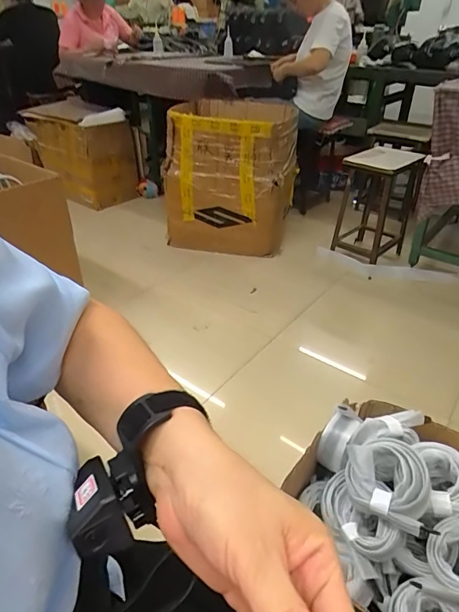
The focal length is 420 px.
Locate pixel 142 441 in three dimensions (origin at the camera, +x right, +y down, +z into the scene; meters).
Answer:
(-0.052, 0.082, 0.253)

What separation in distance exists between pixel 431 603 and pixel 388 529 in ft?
0.380

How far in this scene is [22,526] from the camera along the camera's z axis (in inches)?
8.32

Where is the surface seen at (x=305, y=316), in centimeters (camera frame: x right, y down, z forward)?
(29.9, 4.3, 164.3)

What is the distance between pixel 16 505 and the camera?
21.1 centimetres

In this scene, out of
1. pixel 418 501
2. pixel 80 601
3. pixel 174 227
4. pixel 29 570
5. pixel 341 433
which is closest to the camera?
pixel 29 570

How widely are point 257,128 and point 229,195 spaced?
11.06 inches

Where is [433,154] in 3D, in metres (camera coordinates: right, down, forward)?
(0.764, -0.568, 1.568)

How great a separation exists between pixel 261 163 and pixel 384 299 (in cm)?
70.5

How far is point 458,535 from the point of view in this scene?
602 millimetres

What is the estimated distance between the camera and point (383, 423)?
0.719 metres

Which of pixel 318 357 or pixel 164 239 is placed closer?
pixel 318 357

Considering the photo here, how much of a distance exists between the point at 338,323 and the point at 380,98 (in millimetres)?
1186

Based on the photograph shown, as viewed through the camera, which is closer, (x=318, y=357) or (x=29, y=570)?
(x=29, y=570)

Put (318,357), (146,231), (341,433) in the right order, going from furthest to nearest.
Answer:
(146,231)
(318,357)
(341,433)

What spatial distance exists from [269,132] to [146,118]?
3.414ft

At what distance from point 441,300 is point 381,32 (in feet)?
4.188

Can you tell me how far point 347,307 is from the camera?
1.630m

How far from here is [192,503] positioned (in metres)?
0.205

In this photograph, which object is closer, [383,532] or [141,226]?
[383,532]

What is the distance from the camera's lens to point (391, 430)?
72.0cm

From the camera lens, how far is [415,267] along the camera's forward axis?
5.968 feet

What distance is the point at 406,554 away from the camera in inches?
25.07
